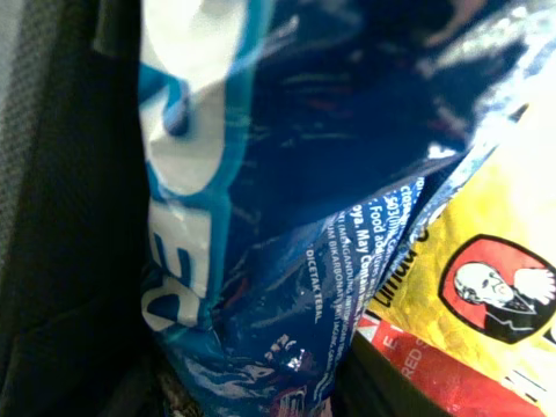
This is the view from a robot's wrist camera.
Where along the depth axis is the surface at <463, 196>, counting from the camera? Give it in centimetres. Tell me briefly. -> The scene depth at the surface at <463, 196> is 6.4 centimeters.
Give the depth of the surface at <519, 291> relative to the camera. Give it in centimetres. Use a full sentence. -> The range from the camera to the surface at <519, 291> is 6.4 centimeters.
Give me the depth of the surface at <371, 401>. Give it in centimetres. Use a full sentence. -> Along the camera's viewing axis, the surface at <371, 401> is 6.5 centimeters out.
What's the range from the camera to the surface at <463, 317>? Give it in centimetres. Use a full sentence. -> In camera coordinates, the surface at <463, 317> has a depth of 6.9 centimeters.
